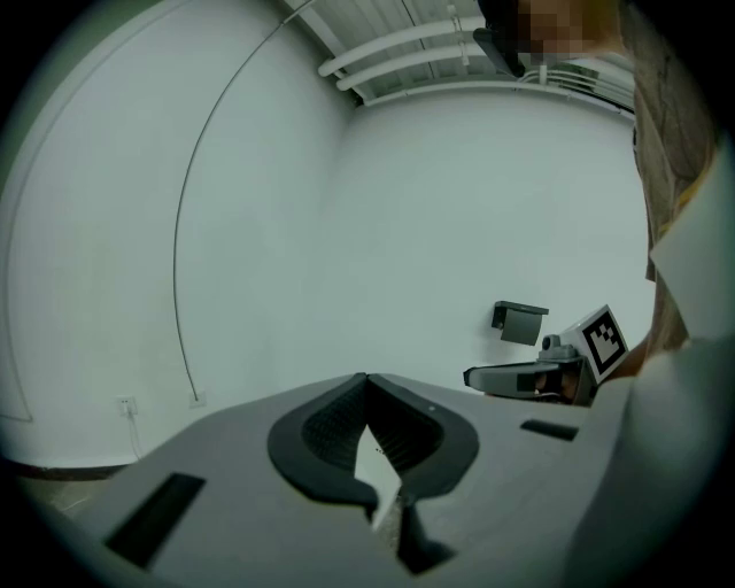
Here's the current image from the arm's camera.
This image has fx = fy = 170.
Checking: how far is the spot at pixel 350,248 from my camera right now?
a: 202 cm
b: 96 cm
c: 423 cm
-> b: 96 cm
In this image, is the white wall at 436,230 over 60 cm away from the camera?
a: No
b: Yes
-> b: Yes
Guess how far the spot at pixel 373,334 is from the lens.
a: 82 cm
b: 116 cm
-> a: 82 cm
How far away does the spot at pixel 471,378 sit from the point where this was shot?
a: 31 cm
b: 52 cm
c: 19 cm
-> c: 19 cm
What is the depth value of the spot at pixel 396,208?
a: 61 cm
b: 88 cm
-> b: 88 cm
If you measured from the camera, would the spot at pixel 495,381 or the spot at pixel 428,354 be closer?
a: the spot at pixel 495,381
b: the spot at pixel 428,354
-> a: the spot at pixel 495,381
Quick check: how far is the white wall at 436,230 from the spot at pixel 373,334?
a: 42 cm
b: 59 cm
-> b: 59 cm
